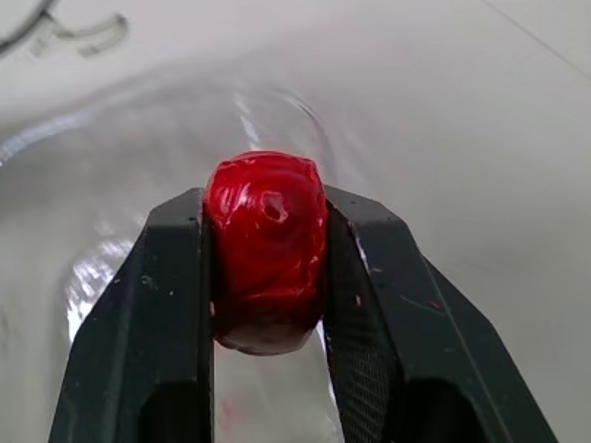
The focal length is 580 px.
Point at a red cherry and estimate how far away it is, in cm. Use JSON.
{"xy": [264, 195], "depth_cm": 7.9}
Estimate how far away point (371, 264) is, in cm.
7.1
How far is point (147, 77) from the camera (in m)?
0.370
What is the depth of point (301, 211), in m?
0.079
